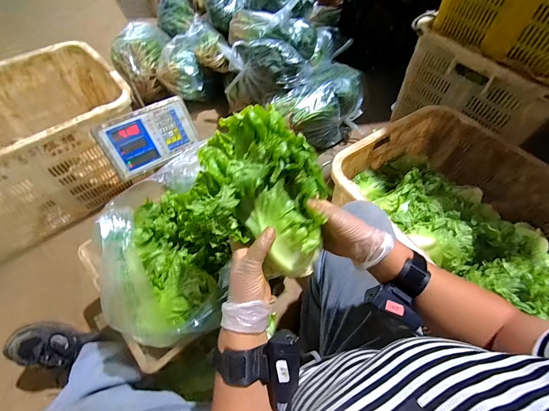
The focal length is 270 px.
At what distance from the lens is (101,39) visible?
79.39 inches

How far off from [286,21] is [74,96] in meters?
0.870

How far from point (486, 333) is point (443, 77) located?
2.551 ft

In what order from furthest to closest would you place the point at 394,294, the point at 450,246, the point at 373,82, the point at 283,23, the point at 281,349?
the point at 373,82 → the point at 283,23 → the point at 450,246 → the point at 394,294 → the point at 281,349

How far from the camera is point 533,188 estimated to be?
715 mm

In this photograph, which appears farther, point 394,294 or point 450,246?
point 450,246

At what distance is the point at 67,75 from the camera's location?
3.281ft

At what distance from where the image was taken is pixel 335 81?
1030mm

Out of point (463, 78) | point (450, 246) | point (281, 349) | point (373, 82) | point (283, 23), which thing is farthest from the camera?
point (373, 82)

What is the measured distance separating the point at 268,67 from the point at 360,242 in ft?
2.784

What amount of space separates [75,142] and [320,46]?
1034mm

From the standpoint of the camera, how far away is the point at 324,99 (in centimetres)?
101.5

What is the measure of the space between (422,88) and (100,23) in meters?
2.270

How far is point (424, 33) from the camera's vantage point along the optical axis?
79.1 cm

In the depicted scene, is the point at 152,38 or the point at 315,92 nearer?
the point at 315,92

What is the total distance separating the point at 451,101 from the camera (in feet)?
2.700

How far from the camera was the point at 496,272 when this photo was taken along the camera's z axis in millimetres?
616

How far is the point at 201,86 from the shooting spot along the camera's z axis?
1.195 meters

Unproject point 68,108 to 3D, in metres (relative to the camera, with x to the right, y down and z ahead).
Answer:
(-0.818, -0.384, 1.070)

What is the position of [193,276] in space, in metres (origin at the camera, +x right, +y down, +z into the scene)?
(-0.156, 0.137, 0.522)

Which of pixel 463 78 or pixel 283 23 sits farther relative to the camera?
pixel 283 23

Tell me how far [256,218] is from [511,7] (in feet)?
2.584

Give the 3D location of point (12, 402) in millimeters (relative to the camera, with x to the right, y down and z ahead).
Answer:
(-673, 507, 692)
